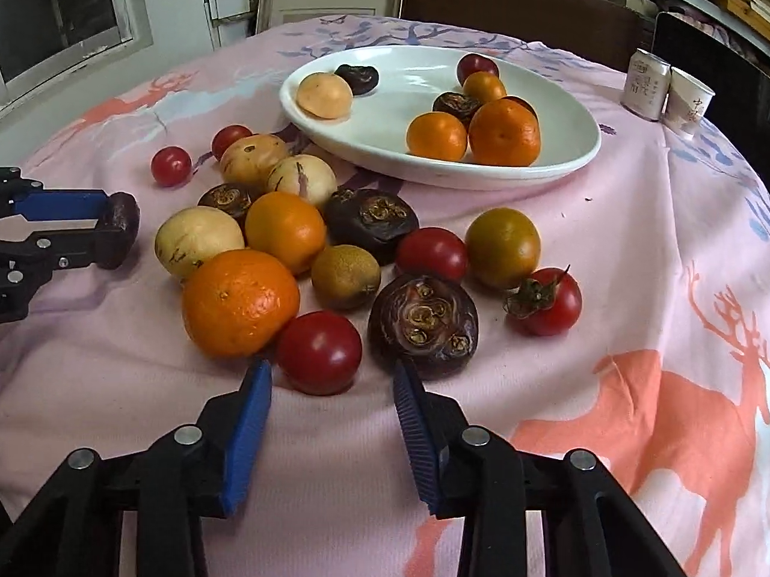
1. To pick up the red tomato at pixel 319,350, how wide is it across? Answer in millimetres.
That'd be about 29 mm.
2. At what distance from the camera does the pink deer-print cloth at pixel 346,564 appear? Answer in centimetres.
8.4 cm.
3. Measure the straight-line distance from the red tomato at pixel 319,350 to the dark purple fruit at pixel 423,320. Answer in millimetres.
They're about 39 mm apart.
